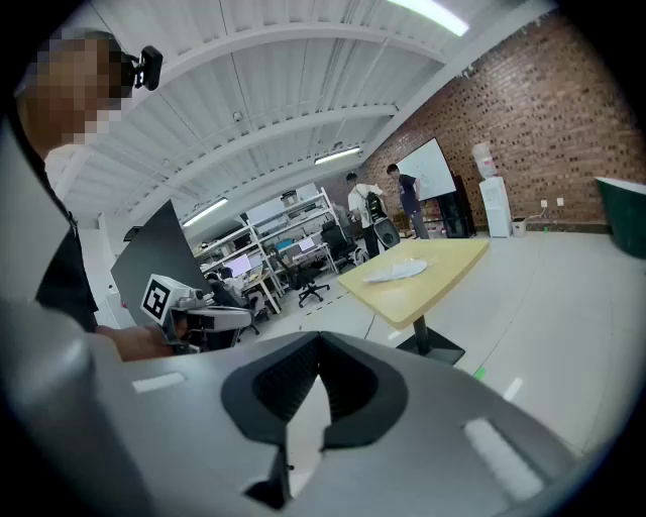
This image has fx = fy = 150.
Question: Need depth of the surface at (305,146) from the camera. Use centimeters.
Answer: 298.9 centimeters

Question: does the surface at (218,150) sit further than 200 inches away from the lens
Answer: No

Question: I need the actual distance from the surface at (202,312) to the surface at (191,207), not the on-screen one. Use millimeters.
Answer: 4171 millimeters

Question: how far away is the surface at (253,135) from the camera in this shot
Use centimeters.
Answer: 186.1 centimeters

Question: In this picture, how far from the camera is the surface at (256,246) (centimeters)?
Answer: 358.7 centimeters

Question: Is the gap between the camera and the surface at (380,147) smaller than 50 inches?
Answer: No

